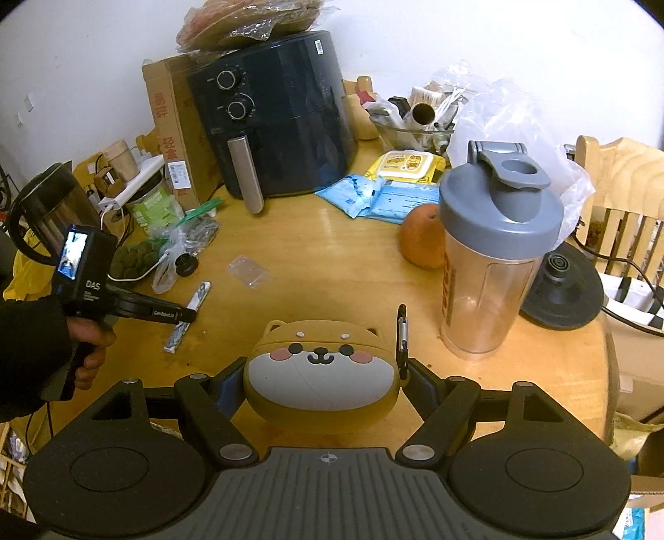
**what depth is the point at (406, 107) at
Use cm. Round it. Digits only.**
51

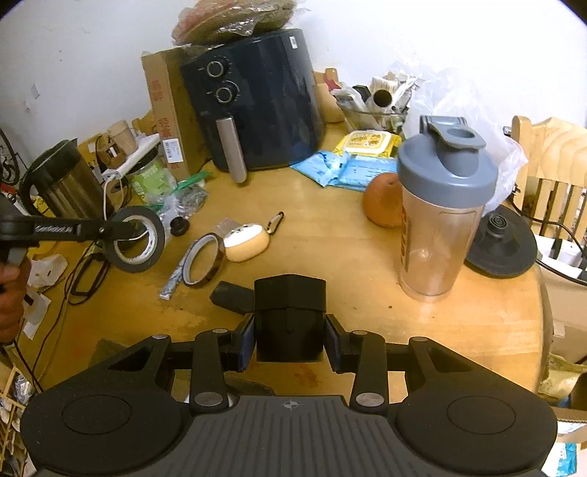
**what depth is the point at (119, 310) at
Use cm. Round it. Digits only.**
40

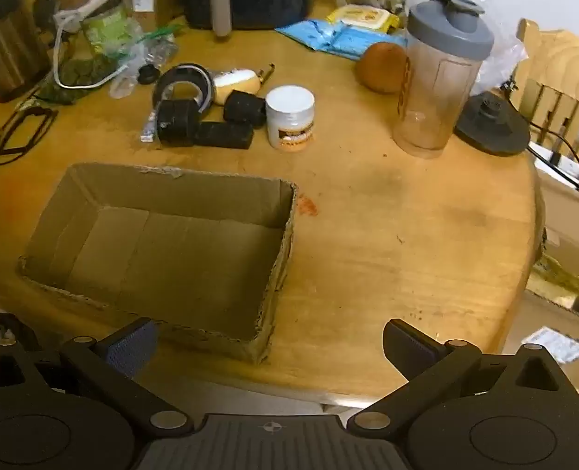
**what depth is the point at (249, 79) at
Use cm. Round it. Digits only.**
43

